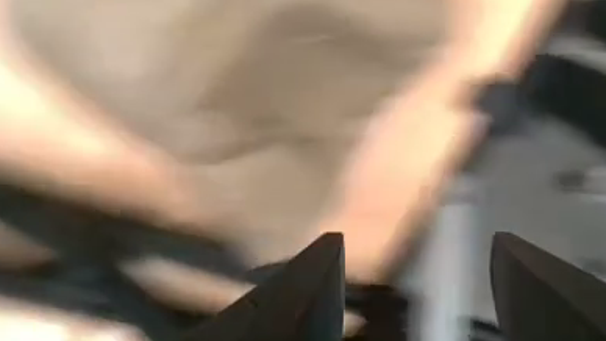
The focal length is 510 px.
> the depth at the blurred tan hat at [286, 63]? Reply in plain English.
I'd say 26.8 cm.
> Find the depth of the point at [25, 246]. Reply in plain English.
It's 31.4 cm away.
> How far off is the point at [431, 74] from whoever took this picture? Reply in plain English.
33.3 cm, roughly.
